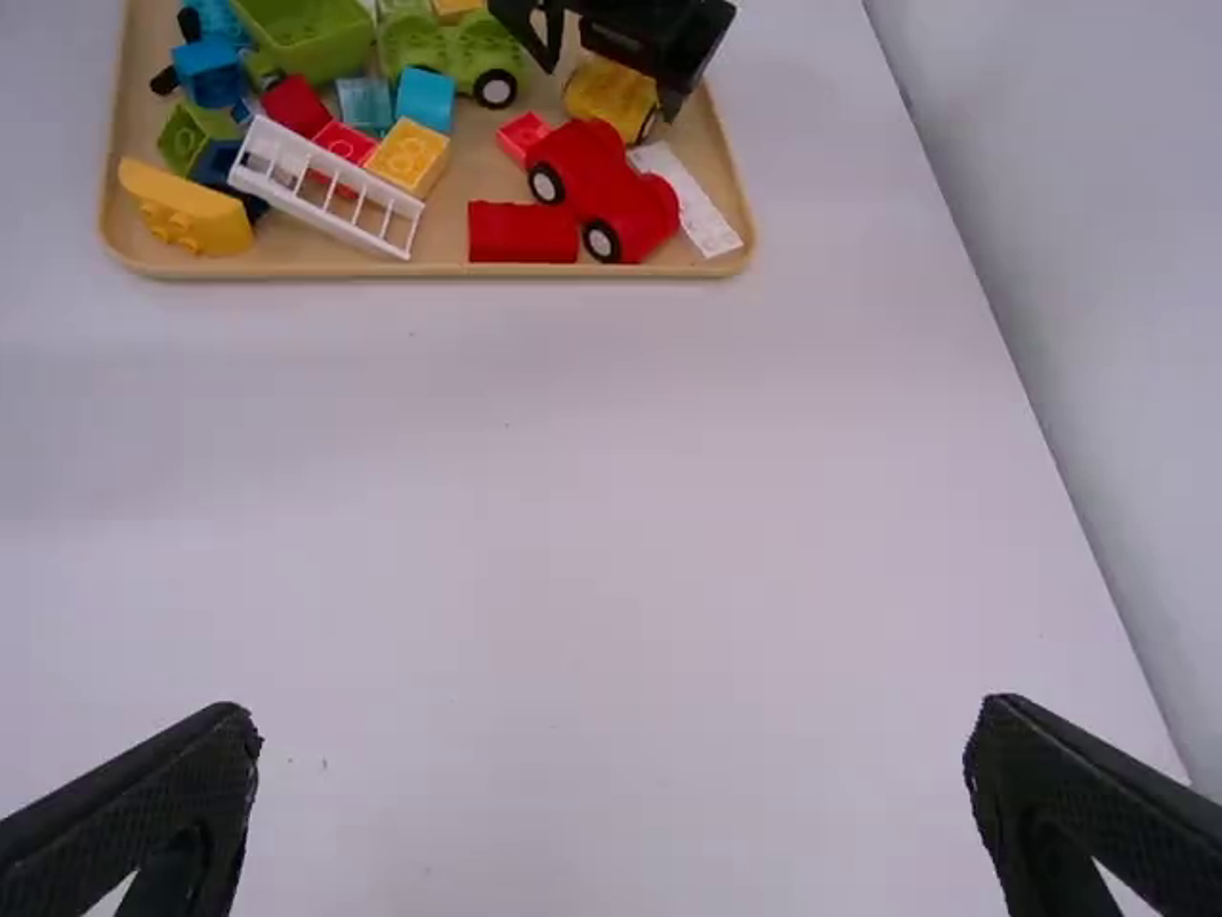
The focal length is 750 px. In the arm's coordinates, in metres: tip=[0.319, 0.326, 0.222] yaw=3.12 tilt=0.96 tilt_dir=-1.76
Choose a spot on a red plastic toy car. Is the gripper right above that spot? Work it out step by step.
Red plastic toy car: at (606, 191)
Where the gripper would land: (482, 826)
Gap right in the image ≈ 0.044 m
Gap up in the image ≈ 0.342 m
Image right, in the arm's axes = (cos(yaw), sin(yaw)) = (cos(3.12), sin(3.12)) = (-1.000, 0.022)
Image up, in the arm's axes = (-sin(yaw), cos(yaw)) = (-0.022, -1.000)
Move = gap right * image right + gap up * image up = 0.044 * (-1.000, 0.022) + 0.342 * (-0.022, -1.000) = (-0.052, -0.341) m
New position = tip + move = (0.319, 0.326) + (-0.052, -0.341) = (0.267, -0.015) m
Length of the move = sqrt((-0.052)^2 + (-0.341)^2) = 0.345 m
Lined up (within 0.02 m)? 0.345 >= 0.02, so no
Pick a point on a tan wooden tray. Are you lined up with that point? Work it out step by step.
Tan wooden tray: at (442, 272)
Where the gripper would land: (482, 826)
Gap right in the image ≈ -0.046 m
Gap up in the image ≈ 0.283 m
Image right, in the arm's axes = (cos(yaw), sin(yaw)) = (cos(3.12), sin(3.12)) = (-1.000, 0.022)
Image up, in the arm's axes = (-sin(yaw), cos(yaw)) = (-0.022, -1.000)
Move = gap right * image right + gap up * image up = -0.046 * (-1.000, 0.022) + 0.283 * (-0.022, -1.000) = (0.040, -0.284) m
New position = tip + move = (0.319, 0.326) + (0.040, -0.284) = (0.359, 0.042) m
Length of the move = sqrt(0.040^2 + (-0.284)^2) = 0.287 m
Lined up (within 0.02 m)? 0.287 >= 0.02, so no
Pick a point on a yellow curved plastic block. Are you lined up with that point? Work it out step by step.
Yellow curved plastic block: at (186, 213)
Where the gripper would land: (482, 826)
Gap right in the image ≈ -0.174 m
Gap up in the image ≈ 0.275 m
Image right, in the arm's axes = (cos(yaw), sin(yaw)) = (cos(3.12), sin(3.12)) = (-1.000, 0.022)
Image up, in the arm's axes = (-sin(yaw), cos(yaw)) = (-0.022, -1.000)
Move = gap right * image right + gap up * image up = -0.174 * (-1.000, 0.022) + 0.275 * (-0.022, -1.000) = (0.168, -0.279) m
New position = tip + move = (0.319, 0.326) + (0.168, -0.279) = (0.487, 0.047) m
Length of the move = sqrt(0.168^2 + (-0.279)^2) = 0.326 m
Lined up (within 0.02 m)? 0.326 >= 0.02, so no
